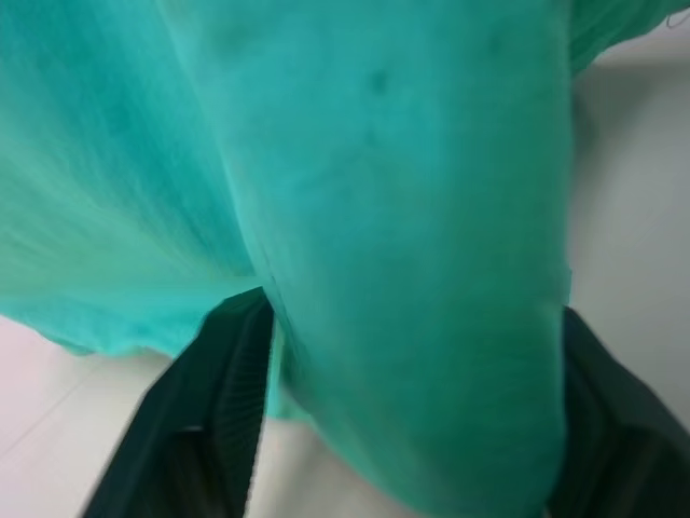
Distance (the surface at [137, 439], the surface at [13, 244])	7.9 cm
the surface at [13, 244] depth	11.0 cm
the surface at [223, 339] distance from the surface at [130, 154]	3.9 cm
